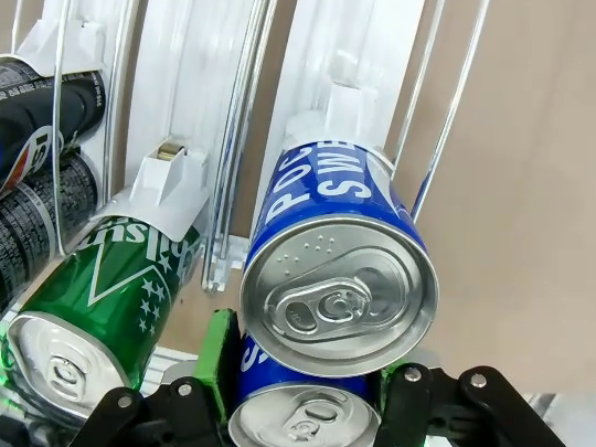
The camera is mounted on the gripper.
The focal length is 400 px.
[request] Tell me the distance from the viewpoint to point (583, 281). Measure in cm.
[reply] 26.1 cm
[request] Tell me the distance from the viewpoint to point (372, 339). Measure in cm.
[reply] 10.3 cm
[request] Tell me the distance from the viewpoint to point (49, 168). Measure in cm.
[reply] 18.7 cm
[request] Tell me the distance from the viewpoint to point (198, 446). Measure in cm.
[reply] 7.9 cm
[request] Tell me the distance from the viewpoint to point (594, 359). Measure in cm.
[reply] 30.0 cm
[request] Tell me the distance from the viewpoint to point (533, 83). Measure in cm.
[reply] 20.1 cm
